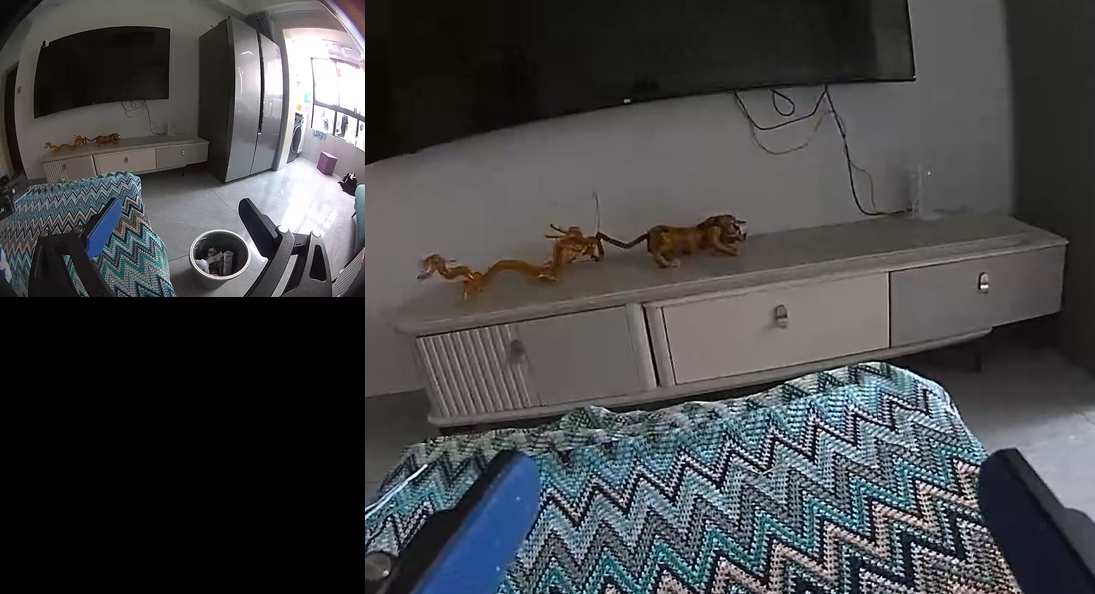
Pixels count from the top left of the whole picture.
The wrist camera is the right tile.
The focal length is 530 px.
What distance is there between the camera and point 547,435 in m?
0.525

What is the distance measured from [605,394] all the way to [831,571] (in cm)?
101.1

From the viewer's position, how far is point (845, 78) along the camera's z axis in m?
1.325

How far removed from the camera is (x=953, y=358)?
147.9cm

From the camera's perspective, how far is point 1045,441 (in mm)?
1063

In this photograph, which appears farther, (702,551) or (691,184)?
(691,184)

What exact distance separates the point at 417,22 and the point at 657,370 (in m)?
1.139

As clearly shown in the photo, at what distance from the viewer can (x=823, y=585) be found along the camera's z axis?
32.6 cm

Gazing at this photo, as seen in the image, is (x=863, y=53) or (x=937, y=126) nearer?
(x=863, y=53)

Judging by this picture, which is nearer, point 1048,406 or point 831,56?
point 1048,406

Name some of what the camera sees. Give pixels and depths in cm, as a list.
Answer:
- teal zigzag knitted blanket (731, 580): 34.2 cm
- pale low television cabinet (766, 311): 126.0 cm

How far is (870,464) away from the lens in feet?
1.446

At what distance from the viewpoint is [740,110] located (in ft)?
4.546

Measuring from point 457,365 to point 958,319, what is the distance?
1.306 metres

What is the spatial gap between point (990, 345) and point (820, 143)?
0.817 m

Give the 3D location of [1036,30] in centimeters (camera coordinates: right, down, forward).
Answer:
(90.3, -80.2, 124.5)

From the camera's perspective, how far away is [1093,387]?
121.2cm

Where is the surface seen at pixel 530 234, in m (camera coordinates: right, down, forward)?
(-0.556, -0.173, 1.395)
